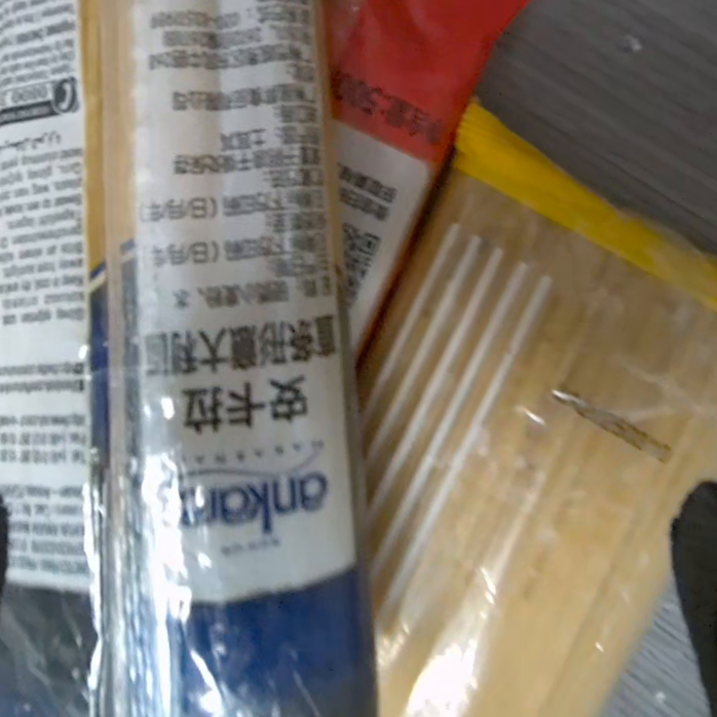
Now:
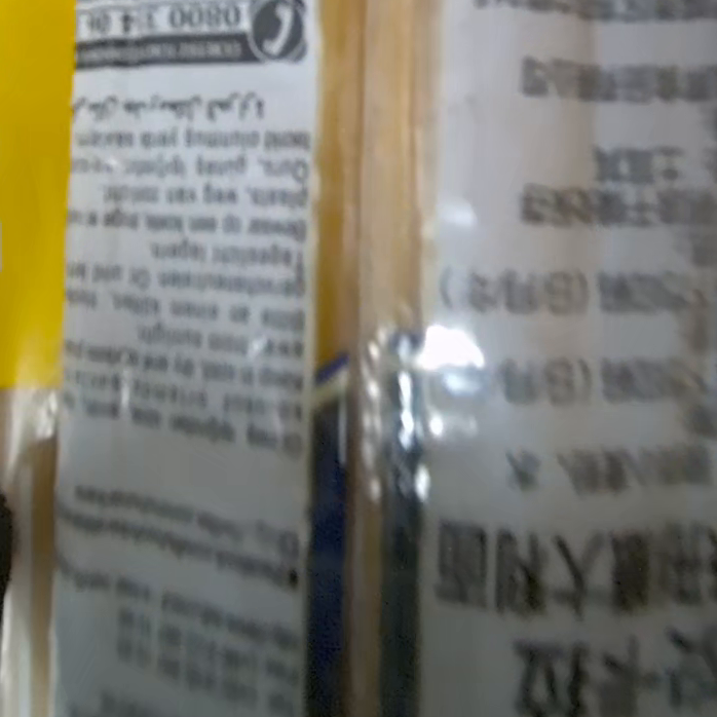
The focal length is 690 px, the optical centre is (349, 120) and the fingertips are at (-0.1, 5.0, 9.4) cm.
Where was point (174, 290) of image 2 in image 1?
[20, 245]
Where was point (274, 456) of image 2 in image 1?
[71, 322]
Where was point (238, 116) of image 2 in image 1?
[47, 145]
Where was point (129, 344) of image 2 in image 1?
out of view
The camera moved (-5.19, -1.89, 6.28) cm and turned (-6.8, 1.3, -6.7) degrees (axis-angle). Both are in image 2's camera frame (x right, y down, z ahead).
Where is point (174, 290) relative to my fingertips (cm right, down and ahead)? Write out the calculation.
Same point in image 1: (20, 245)
Lens distortion: small
Corrected for the turn = (20, 245) rotated by (6.8, -1.3, 6.7) degrees = (-3, 123)
Shift in x = -3 - 174 = -177 px
Pixels from centre = -3 - 349 = -352 px
Depth = (focal length × move right - pixels from centre × move ahead) / shift = (690 × (-5.19) - (-352) × 6.28) / (-177) = (-3581.1 - (-2210.56)) / (-177) = -1370.54 / (-177) = 7.7 cm
Right of the camera = (x - centre x) × depth / focal length = (174 - 349) × 7.7 / 690 = -2.0 cm
Down from the camera = (y - centre y) × depth / focal length = (290 - 120) × 7.7 / 690 = 1.9 cm
Offset = (right, down, depth) - fingertips = (-2.0, 1.9, 7.7) - (-0.1, 5.0, 9.4) = (-1.9, -3.1, -1.7) cm
Would the fingertips close on that exact spot? no
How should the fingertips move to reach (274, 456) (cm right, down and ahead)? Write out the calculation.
Same point in image 1: (71, 322)
Lens distortion: small
Corrected for the turn = (71, 322) rotated by (6.8, -1.3, 6.7) degrees = (43, 204)
Shift in y = 204 - 456 = -252 px
Pixels from centre = 204 - 120 = 84 px
Depth = (focal length × move down - pixels from centre × move ahead) / shift = (690 × (-1.89) - 84 × 6.28) / (-252) = (-1304.1 - 527.52) / (-252) = -1831.62 / (-252) = 7.3 cm
Right of the camera ≈ -0.8 cm
Down from the camera ≈ 3.3 cm
Offset = (right, down, depth) - fingertips = (-0.8, 3.3, 7.3) - (-0.1, 5.0, 9.4) = (-0.7, -1.7, -2.1) cm
Would the fingertips close on that exact spot? no
